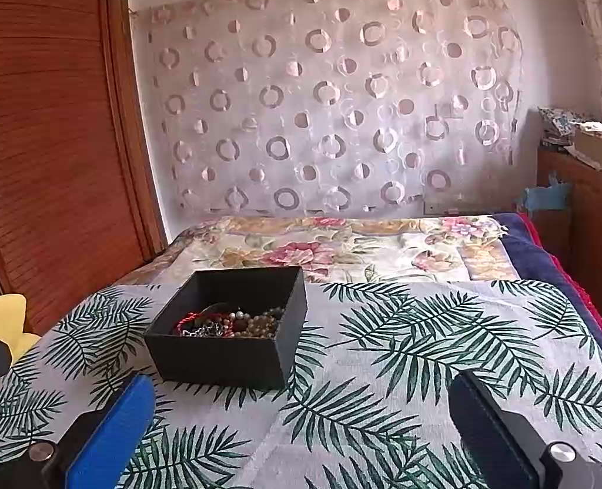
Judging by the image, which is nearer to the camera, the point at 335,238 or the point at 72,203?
the point at 72,203

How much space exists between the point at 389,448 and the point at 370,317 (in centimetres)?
17.1

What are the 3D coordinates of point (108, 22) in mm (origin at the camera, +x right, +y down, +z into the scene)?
(-774, -922, 1115)

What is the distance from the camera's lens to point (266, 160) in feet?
7.276

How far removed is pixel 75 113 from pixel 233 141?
124.0cm

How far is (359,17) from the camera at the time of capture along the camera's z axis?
1783 millimetres

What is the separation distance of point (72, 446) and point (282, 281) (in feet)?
1.090

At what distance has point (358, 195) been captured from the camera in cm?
220.4

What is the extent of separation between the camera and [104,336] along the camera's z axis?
1.338ft

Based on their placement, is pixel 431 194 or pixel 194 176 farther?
pixel 194 176

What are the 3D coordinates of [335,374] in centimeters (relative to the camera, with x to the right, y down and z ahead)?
(3.1, 11.5, 30.7)

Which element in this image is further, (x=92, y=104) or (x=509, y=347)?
(x=92, y=104)

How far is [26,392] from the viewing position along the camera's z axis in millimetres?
307

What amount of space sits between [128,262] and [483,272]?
1302 mm

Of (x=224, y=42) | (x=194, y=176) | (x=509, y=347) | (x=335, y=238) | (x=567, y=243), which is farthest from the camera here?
(x=194, y=176)

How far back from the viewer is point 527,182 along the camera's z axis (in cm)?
191.8

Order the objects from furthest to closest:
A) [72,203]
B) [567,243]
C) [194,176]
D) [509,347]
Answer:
[194,176] > [567,243] > [72,203] > [509,347]

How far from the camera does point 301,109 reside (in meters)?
2.063

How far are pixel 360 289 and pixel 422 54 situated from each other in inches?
74.38

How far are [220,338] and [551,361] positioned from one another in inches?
11.81

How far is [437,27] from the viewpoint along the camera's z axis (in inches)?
67.39

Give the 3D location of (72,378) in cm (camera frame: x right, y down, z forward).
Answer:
(-26.2, 14.6, 33.2)

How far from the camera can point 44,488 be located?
0.047 meters
